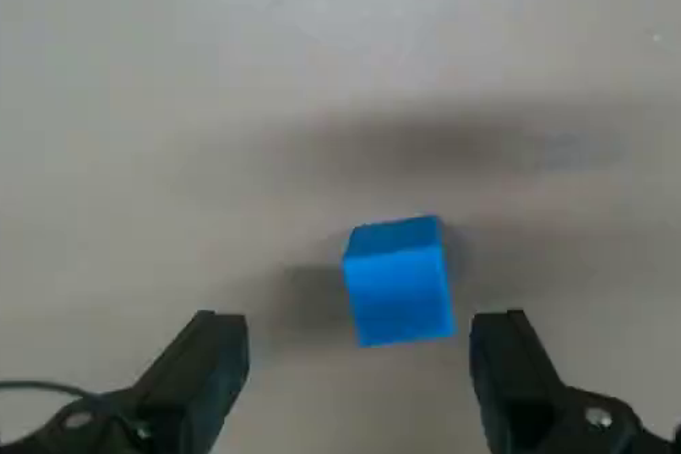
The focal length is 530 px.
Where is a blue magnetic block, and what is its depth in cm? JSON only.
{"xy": [394, 260], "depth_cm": 17.7}
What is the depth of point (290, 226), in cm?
21.4
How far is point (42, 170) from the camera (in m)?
0.21
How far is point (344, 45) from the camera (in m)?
0.20
